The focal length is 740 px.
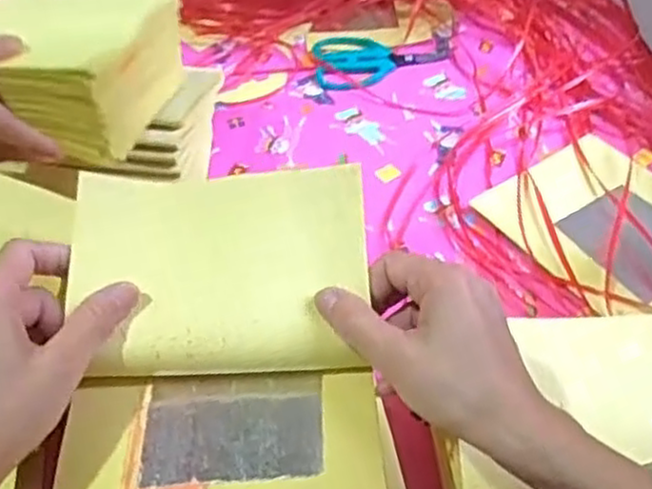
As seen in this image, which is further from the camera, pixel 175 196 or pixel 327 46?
pixel 327 46

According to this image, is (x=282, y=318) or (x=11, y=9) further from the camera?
(x=11, y=9)

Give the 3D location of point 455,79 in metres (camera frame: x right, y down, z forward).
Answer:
(0.139, -0.178, 0.791)

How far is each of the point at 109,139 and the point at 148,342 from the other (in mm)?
186

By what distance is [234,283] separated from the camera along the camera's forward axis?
0.406m

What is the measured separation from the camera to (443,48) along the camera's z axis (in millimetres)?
820

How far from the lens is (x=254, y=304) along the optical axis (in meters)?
0.399

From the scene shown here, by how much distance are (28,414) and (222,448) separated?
9.3 centimetres

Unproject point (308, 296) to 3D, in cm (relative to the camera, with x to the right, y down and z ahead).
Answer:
(-0.9, 2.8, 39.8)

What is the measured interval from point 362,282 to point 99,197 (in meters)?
0.155

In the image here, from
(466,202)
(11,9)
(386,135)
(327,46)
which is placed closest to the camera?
(11,9)

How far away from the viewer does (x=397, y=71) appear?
79.7cm

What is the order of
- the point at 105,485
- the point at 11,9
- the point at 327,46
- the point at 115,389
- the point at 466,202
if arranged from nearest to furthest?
the point at 105,485 < the point at 115,389 < the point at 11,9 < the point at 466,202 < the point at 327,46

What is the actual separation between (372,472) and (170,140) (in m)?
0.357

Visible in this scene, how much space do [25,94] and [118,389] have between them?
0.217 metres

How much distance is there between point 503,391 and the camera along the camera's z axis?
33.0 cm

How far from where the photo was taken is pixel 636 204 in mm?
635

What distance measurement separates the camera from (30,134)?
0.490 m

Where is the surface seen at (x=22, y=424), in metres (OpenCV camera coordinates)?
(-0.134, 0.080, 0.329)

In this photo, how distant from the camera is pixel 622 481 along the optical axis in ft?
1.026

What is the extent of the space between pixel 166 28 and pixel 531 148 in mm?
368

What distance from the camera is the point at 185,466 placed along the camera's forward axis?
1.198 ft
